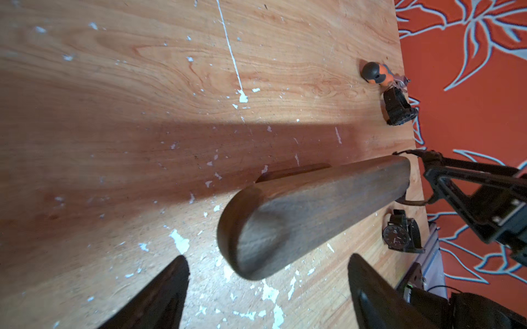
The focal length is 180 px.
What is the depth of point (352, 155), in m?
0.32
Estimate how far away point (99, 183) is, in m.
0.12
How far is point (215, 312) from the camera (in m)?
0.16
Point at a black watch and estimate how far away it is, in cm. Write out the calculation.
Position in the image: (401, 235)
Endpoints: (403, 251), (406, 216)
Apparent size = √((406 − 403)² + (251 − 216)²) = 35 px
Actual size ≈ 7.1 cm
Depth = focal length × actual size ÷ apparent size = 180 × 7.1 ÷ 35 = 36.5 cm
